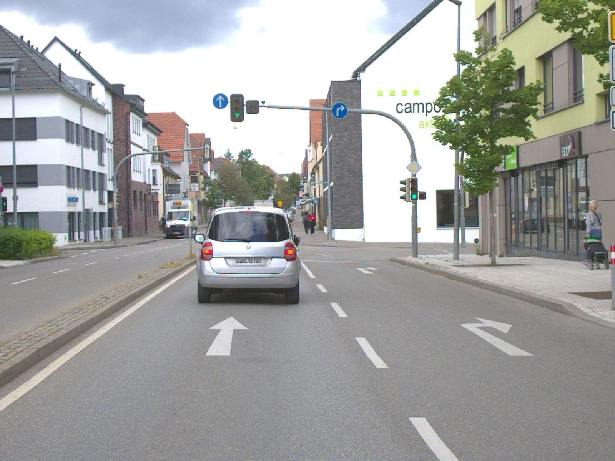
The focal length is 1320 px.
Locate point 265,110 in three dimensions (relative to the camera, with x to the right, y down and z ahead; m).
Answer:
(-1.55, -4.43, 48.72)

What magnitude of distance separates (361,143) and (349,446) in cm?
7014

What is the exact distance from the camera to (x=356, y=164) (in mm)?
78444

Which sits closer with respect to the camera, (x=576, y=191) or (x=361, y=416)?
(x=361, y=416)

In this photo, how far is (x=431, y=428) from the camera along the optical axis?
9496mm

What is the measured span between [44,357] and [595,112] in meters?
25.3

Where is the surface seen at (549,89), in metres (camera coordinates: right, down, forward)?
(7.64, -4.43, 41.65)

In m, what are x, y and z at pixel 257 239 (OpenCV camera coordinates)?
(-0.77, 0.14, 20.39)

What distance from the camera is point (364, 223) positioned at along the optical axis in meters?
78.5

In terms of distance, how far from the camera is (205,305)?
22.3m

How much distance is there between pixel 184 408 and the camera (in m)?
10.3

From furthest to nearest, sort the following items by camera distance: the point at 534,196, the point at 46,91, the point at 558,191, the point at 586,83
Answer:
the point at 46,91
the point at 534,196
the point at 558,191
the point at 586,83

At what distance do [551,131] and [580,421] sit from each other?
3199 cm

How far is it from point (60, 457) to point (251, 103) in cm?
4090

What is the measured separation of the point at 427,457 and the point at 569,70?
1269 inches

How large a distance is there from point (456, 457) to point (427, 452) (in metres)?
0.27

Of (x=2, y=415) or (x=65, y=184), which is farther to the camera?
(x=65, y=184)

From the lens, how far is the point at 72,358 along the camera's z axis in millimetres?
13608

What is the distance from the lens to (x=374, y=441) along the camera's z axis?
29.2ft

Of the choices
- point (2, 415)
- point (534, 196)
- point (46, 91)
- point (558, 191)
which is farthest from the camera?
point (46, 91)

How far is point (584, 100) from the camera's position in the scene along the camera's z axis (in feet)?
123

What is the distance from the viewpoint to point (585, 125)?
36.5 meters

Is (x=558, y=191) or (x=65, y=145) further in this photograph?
(x=65, y=145)
